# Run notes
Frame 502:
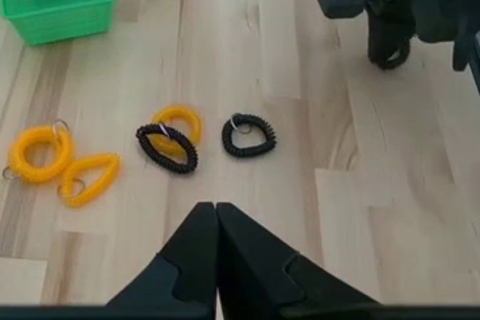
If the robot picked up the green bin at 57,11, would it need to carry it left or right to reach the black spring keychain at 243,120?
right

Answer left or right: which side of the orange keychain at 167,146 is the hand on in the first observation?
right

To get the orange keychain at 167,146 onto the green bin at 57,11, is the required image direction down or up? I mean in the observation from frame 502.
up

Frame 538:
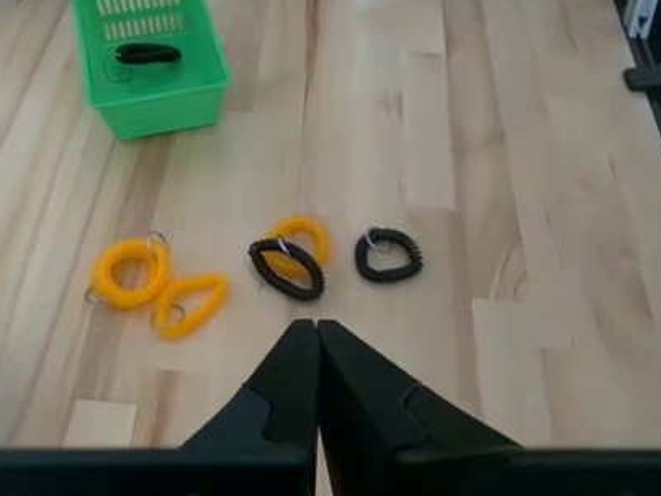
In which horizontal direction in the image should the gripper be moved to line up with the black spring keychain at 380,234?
right

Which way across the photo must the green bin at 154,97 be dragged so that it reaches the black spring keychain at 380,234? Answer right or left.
right

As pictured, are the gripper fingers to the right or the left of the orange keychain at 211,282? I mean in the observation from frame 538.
right

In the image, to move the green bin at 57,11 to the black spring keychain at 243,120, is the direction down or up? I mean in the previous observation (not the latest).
down

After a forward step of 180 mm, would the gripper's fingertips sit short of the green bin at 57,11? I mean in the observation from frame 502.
Yes

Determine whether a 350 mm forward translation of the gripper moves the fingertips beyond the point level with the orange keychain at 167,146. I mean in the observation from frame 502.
Yes

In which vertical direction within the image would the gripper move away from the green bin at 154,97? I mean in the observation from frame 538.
down

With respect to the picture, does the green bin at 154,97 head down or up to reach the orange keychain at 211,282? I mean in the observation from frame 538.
down

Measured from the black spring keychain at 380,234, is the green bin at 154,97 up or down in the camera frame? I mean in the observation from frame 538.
up

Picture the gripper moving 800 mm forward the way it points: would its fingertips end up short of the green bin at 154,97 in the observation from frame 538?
No

